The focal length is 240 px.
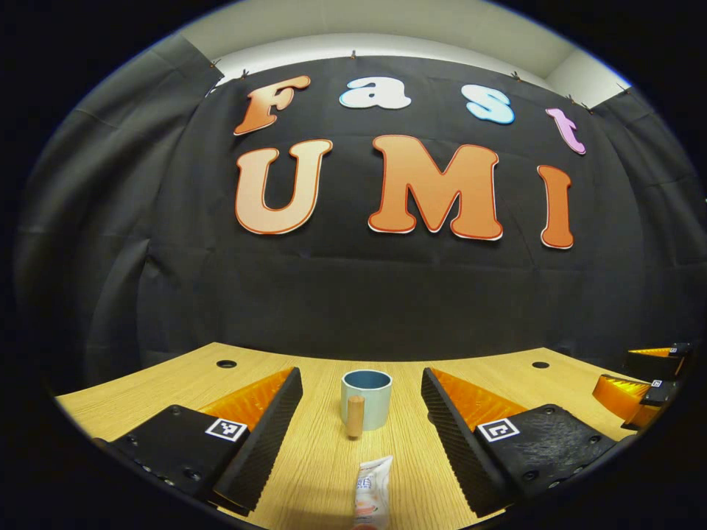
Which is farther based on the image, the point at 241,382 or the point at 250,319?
the point at 250,319

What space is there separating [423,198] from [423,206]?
1.16 inches

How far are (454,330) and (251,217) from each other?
77.4cm

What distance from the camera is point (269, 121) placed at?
0.712m

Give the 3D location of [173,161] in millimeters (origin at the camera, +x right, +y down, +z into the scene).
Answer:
(-717, -471, 641)

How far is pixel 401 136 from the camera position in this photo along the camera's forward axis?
25.99 inches

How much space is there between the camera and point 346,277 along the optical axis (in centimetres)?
69.9

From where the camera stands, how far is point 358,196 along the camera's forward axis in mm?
692

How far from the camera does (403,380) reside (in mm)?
537

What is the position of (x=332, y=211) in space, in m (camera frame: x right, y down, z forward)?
(-0.064, -0.185, 0.701)

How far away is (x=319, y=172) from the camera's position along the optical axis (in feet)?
2.296

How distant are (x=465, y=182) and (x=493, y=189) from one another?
0.095 meters

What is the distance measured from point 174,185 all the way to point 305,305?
2.382 feet

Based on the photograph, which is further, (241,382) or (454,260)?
(454,260)

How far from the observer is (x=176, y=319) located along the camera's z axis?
2.140 ft

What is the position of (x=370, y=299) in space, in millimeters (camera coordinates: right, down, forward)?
(49, 118, 693)

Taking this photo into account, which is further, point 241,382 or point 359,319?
point 359,319

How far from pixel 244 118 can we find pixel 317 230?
67.2 centimetres

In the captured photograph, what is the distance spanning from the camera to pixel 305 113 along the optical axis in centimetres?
70.1

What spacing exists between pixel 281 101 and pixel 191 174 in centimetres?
48.4

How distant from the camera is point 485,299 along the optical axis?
0.637m
